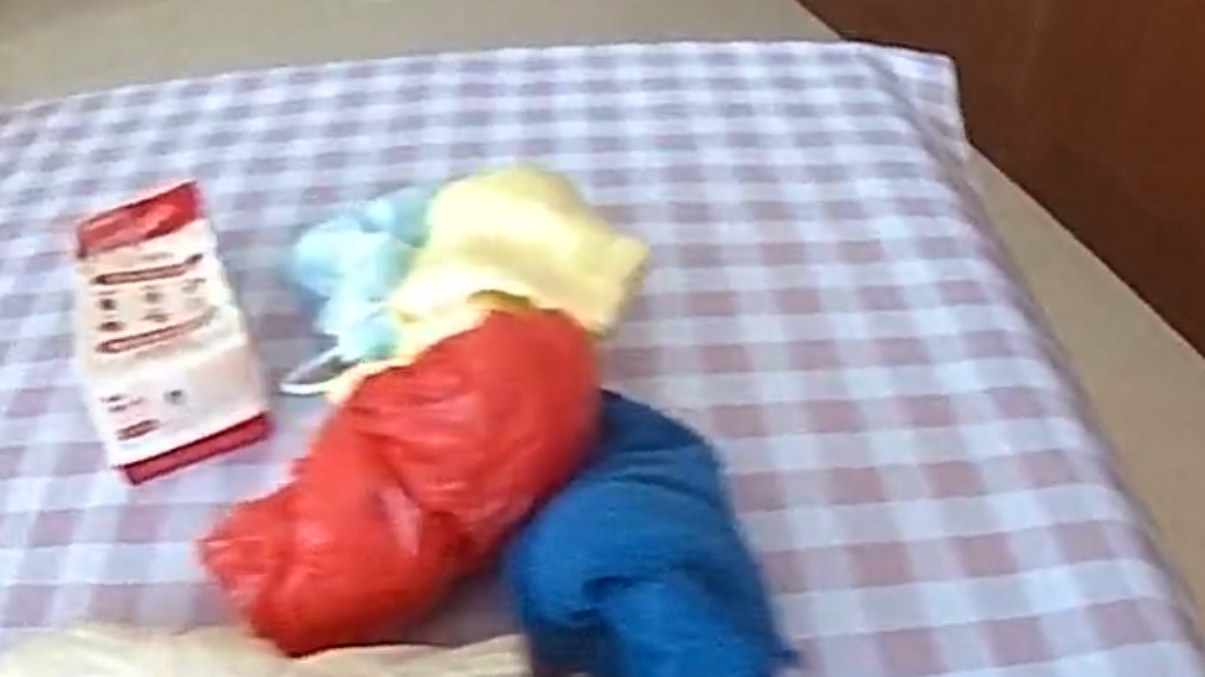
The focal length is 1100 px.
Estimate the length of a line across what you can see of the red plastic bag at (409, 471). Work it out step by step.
Real span: about 4.8 cm
Edges: (344, 402), (491, 557)
Apparent span = sqrt((491 - 344)^2 + (557 - 402)^2) = 214 px
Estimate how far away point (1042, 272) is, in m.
1.245
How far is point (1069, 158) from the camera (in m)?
1.269
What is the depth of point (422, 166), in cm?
42.3
